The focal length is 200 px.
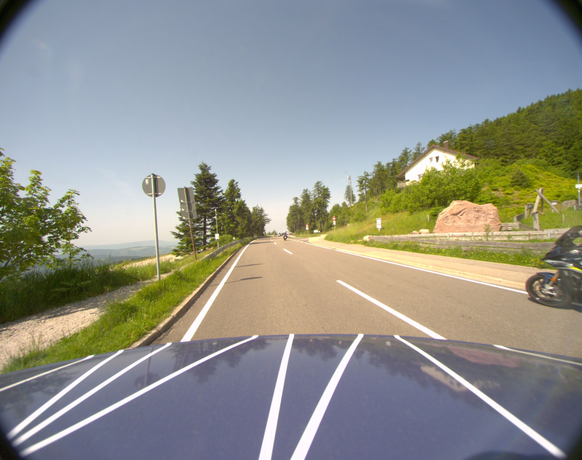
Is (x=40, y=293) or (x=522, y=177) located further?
(x=522, y=177)

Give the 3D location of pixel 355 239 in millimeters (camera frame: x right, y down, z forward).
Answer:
(5877, 655, 18968)

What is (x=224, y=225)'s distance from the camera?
3821cm

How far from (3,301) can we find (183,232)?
21.7 m

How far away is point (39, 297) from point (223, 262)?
616 centimetres

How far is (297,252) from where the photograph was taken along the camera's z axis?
15168mm

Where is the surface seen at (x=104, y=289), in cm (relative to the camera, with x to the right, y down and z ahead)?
(-609, 184, 664)

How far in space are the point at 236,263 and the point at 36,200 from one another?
739cm

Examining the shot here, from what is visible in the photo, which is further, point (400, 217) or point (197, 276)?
point (400, 217)

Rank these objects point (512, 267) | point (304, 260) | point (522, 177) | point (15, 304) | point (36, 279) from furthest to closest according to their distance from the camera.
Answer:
point (522, 177), point (304, 260), point (512, 267), point (36, 279), point (15, 304)

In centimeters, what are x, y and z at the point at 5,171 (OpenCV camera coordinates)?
(-743, -156, 529)

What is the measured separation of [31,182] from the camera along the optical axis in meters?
5.35

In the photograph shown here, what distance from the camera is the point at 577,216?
15.8m

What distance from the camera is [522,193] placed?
78.1ft

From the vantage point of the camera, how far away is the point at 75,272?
6185mm

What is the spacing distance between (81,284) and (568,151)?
13493cm

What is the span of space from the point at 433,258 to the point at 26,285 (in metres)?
13.8

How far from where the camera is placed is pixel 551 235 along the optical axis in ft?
30.1

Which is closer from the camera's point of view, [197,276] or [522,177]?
[197,276]

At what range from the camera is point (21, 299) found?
485 centimetres

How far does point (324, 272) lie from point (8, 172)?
9612 millimetres

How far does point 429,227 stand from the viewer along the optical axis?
636 inches

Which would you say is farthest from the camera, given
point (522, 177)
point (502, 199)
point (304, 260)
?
point (522, 177)
